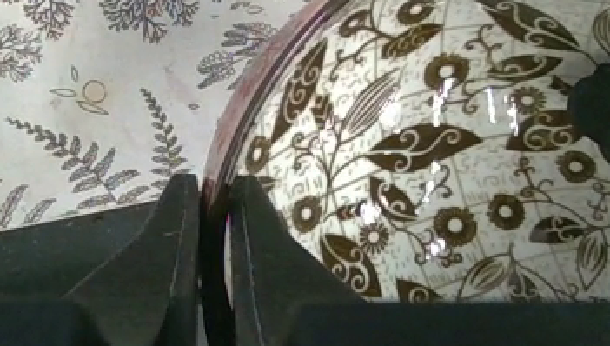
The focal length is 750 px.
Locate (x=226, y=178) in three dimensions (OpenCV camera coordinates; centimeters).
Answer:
(-1.3, 0.1, 12.6)

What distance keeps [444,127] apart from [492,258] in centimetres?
3.5

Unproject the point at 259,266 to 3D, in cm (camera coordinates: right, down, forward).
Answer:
(-0.6, 1.2, 9.6)

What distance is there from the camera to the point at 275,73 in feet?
0.41

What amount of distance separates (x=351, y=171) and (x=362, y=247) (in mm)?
20

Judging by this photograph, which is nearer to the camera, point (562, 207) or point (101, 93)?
point (562, 207)

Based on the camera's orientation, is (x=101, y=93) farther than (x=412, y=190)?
Yes

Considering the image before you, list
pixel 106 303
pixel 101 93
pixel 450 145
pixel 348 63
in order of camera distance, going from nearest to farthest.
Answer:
pixel 106 303, pixel 348 63, pixel 450 145, pixel 101 93

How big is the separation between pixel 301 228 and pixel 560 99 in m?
0.07

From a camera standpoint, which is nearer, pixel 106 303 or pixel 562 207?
pixel 106 303

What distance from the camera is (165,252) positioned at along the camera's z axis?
100mm

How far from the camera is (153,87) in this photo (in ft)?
0.79

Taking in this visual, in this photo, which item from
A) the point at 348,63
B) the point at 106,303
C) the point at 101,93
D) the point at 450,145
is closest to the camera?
the point at 106,303

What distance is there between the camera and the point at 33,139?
8.92 inches

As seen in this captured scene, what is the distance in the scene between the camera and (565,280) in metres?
0.19

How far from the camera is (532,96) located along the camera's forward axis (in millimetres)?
184

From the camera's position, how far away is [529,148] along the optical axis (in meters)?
0.19

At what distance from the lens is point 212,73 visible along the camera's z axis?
249 mm

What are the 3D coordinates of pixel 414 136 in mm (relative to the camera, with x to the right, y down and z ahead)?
(27, -10, 191)

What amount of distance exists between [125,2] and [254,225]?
0.478ft

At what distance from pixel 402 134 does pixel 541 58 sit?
3.7 centimetres

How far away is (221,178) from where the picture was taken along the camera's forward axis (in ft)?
0.41
